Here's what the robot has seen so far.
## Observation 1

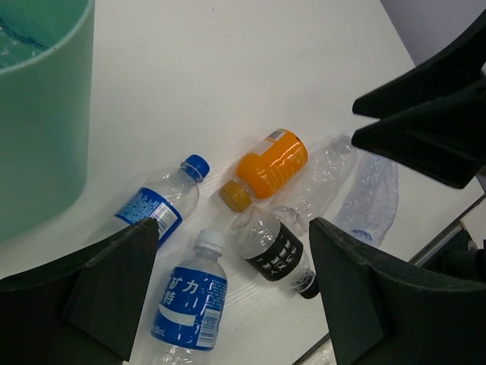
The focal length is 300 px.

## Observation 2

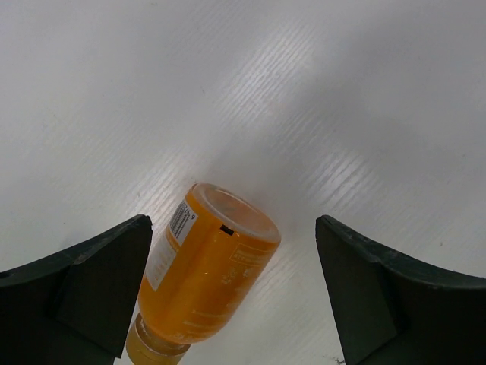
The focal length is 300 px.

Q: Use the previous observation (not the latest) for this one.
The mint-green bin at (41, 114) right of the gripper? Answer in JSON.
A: {"value": false}
